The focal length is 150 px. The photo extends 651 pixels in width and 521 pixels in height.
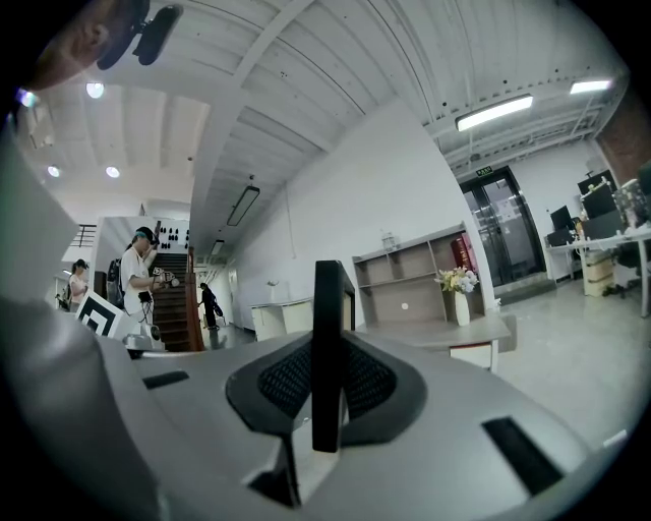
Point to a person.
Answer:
(137, 274)

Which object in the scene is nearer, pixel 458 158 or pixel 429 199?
pixel 429 199

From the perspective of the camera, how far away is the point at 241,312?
3.945 metres

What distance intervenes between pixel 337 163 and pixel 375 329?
5.746ft

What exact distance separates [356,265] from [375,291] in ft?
0.941

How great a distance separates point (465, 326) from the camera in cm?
63.7

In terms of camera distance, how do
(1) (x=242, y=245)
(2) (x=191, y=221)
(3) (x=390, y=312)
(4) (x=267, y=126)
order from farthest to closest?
(1) (x=242, y=245) → (2) (x=191, y=221) → (4) (x=267, y=126) → (3) (x=390, y=312)

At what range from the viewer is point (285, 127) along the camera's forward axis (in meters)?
1.417

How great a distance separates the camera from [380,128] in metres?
1.233

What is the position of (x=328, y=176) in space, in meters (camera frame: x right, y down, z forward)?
(-0.020, -0.987, 1.710)

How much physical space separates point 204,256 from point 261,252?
10.903ft

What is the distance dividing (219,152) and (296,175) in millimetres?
1143

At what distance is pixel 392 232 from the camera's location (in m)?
1.204

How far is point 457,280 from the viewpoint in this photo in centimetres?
68.5

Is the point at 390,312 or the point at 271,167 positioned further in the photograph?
the point at 271,167

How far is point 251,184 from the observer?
2.213m

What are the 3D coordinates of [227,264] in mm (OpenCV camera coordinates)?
(-3635, 194, 4848)

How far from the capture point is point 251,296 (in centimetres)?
327.2
